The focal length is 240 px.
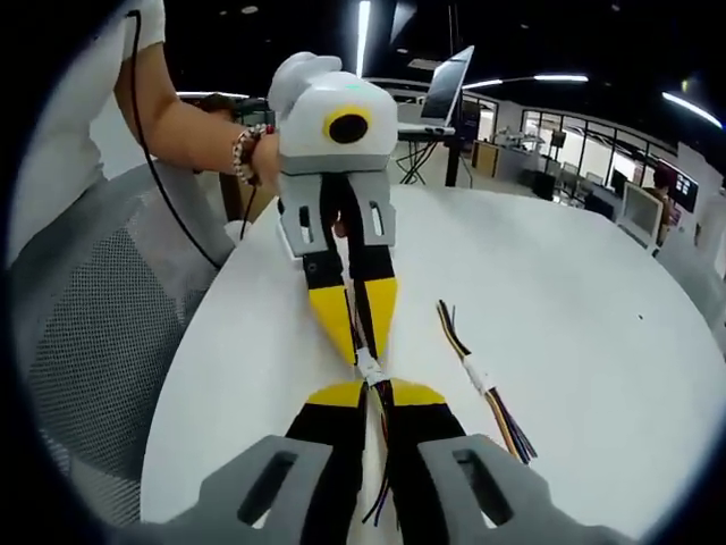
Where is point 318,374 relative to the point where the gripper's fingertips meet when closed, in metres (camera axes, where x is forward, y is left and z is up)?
(0.034, 0.050, -0.014)

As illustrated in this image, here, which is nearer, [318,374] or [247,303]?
[318,374]

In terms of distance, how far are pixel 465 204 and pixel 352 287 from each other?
1.168ft

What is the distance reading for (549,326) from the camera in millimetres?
194

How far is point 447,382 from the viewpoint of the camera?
15.7 centimetres

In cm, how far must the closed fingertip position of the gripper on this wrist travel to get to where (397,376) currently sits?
3.9

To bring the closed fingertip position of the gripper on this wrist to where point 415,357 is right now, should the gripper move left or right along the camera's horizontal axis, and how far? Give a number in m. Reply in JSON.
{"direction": "right", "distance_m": 0.023}

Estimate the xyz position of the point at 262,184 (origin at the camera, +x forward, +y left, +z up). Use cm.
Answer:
(20.1, 10.4, 8.9)

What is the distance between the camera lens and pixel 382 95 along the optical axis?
105 mm

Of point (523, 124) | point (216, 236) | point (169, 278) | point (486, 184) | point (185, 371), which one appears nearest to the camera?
point (185, 371)

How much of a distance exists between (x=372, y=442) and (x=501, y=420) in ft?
0.290

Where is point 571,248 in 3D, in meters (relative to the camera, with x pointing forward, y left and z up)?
(0.344, -0.386, 0.058)

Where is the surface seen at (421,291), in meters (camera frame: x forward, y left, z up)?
(0.239, -0.051, -0.013)

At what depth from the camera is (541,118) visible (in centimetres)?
365.8

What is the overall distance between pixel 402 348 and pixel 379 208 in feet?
0.351

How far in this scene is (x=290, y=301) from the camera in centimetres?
22.4

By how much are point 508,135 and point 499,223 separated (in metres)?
5.108

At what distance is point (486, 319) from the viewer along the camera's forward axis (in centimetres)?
20.7

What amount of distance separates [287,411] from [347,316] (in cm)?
8.0

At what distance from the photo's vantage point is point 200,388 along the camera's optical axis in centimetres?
13.8

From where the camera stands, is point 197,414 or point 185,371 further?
point 185,371

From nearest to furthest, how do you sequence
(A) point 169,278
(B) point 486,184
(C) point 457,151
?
(A) point 169,278 < (C) point 457,151 < (B) point 486,184

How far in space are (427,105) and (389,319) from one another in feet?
2.617

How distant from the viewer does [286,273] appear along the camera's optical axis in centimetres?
26.1

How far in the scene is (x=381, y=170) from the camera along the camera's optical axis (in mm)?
165

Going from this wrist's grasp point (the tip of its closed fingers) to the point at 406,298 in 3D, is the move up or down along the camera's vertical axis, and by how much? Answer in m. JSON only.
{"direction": "up", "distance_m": 0.036}
